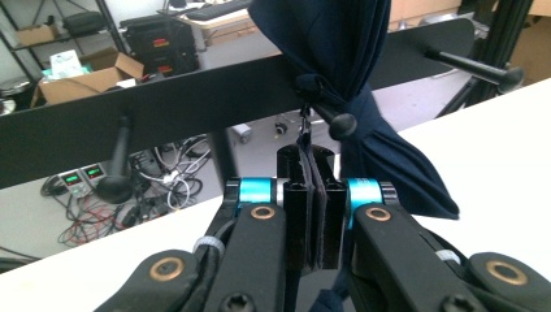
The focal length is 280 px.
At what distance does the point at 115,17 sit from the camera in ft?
7.982

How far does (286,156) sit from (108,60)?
2537 millimetres

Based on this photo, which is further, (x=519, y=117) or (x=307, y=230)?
(x=519, y=117)

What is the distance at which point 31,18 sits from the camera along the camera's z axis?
2270 millimetres

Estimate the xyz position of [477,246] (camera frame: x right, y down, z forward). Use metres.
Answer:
(0.175, 0.078, 0.242)

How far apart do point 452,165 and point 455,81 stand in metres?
2.155

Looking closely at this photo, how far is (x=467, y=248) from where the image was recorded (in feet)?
0.794

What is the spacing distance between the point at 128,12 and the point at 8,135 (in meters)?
2.931

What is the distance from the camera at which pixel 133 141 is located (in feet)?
0.347

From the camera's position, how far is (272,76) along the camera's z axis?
11.5cm

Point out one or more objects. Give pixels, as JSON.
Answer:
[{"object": "navy cloth", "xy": [338, 59]}]

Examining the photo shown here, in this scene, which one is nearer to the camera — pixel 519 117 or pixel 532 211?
pixel 532 211

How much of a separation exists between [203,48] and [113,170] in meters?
1.607

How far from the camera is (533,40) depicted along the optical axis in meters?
1.585

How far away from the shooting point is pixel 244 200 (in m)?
0.083

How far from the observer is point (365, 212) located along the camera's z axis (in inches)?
2.80

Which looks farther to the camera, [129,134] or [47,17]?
[47,17]

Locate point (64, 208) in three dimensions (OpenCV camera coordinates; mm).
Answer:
(-1068, 266, 1414)
